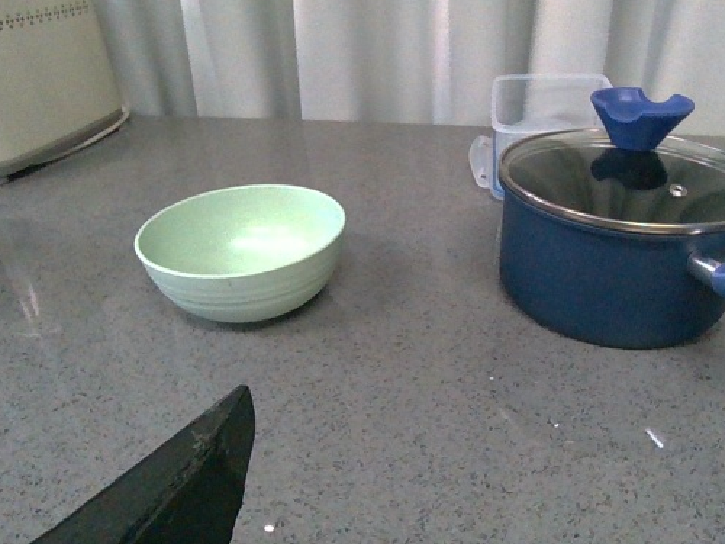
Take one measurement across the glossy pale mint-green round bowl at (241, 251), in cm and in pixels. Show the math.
True size ~ 11.7 cm
Opposite edges: (143, 264), (340, 245)
Apparent size = sqrt((340 - 143)**2 + (264 - 245)**2) = 198 px
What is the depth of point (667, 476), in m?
0.274
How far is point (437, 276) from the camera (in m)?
0.431
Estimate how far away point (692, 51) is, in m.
0.675
